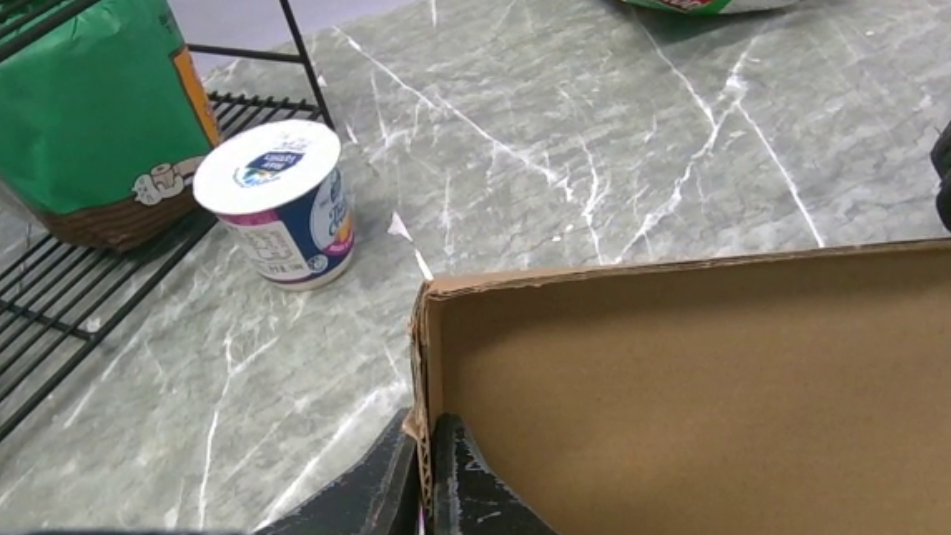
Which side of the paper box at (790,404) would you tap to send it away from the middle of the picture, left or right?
Left
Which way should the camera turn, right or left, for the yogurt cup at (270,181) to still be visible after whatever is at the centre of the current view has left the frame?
Left
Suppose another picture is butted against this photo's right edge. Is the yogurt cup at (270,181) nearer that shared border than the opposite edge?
No
